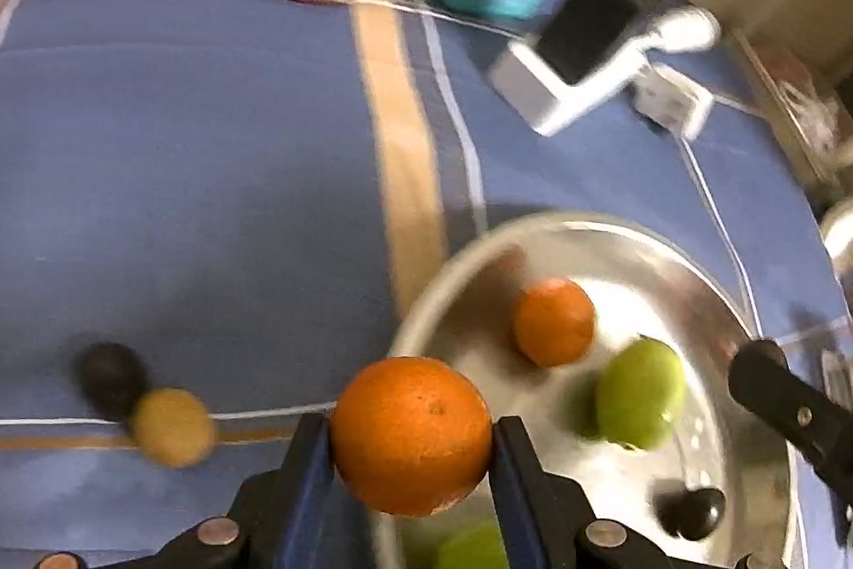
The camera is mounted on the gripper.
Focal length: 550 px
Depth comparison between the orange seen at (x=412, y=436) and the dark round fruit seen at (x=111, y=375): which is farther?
The dark round fruit

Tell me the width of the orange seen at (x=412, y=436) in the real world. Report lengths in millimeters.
Around 34 mm

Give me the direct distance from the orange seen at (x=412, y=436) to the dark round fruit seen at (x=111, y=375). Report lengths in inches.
Around 4.1 in

